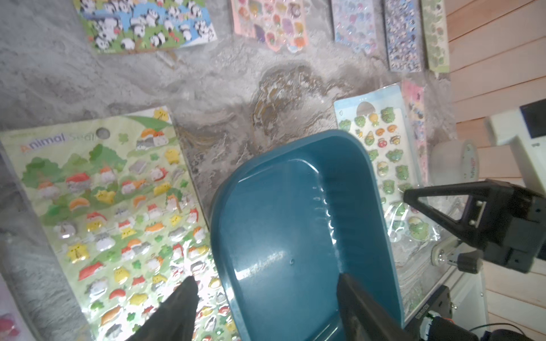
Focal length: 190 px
distance from camera to the spot at pixel x=353, y=141? Roughly is fine.
About 7 in

Given the spot at pixel x=215, y=34 and the spot at pixel x=416, y=227, return the one farther from the camera.
The spot at pixel x=416, y=227

How far away from the viewer does the spot at pixel x=471, y=59 sit? Roughly is fine.
About 17 in

Camera distance of the spot at pixel x=276, y=142? Roughly is fine.
About 8 in

